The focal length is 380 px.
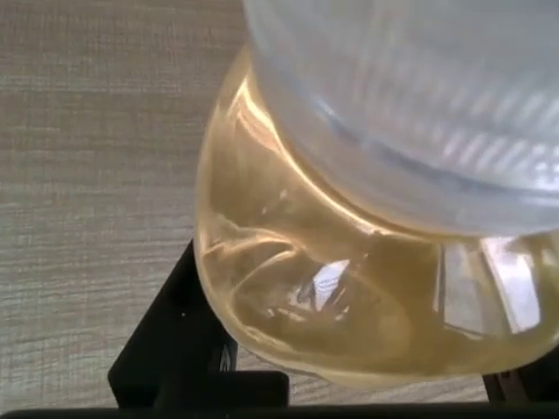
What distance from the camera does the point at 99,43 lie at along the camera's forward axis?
0.220 metres

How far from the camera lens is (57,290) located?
6.97 inches

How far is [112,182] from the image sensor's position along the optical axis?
19.8 cm

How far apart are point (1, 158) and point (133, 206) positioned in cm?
6.2

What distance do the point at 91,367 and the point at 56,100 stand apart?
133mm

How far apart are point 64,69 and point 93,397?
0.164 metres

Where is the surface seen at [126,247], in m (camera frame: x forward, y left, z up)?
(0.191, 0.074, -0.018)

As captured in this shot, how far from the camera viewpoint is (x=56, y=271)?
0.179 meters

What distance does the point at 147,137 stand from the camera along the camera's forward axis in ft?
0.689

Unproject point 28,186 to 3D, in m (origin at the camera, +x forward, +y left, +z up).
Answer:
(0.188, 0.118, 0.011)

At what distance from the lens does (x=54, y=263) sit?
18.0 cm

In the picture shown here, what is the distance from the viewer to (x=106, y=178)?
0.198m

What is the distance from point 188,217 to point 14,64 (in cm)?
11.7

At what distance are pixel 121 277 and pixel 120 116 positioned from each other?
86mm

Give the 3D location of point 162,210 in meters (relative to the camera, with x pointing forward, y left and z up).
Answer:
(0.200, 0.059, 0.000)

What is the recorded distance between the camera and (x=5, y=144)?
0.190 meters

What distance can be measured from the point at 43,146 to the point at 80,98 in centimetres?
3.2

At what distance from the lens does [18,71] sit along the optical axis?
0.203 meters
